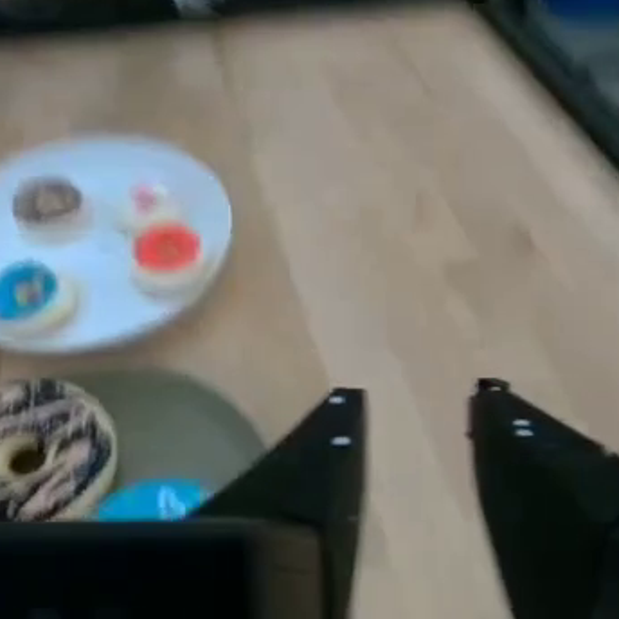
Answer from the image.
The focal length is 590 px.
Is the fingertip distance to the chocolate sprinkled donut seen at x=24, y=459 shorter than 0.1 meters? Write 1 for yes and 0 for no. 0
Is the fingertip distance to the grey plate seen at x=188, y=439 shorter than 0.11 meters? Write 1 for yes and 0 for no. 0
